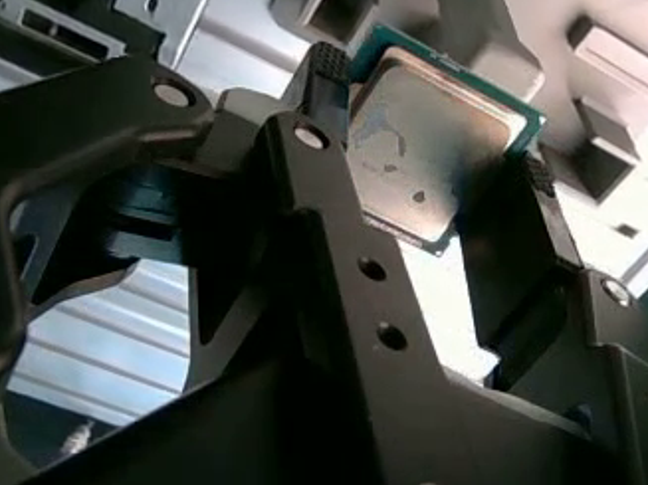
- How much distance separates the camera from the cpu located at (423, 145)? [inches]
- I'd say 5.7 in.
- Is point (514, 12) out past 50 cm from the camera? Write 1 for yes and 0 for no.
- 0
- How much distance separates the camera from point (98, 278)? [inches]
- Close to 4.2 in.
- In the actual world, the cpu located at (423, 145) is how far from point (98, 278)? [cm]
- ~6.6 cm
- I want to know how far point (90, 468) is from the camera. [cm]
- Looks like 6.5 cm.
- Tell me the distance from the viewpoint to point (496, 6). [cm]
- About 30.2 cm from the camera.
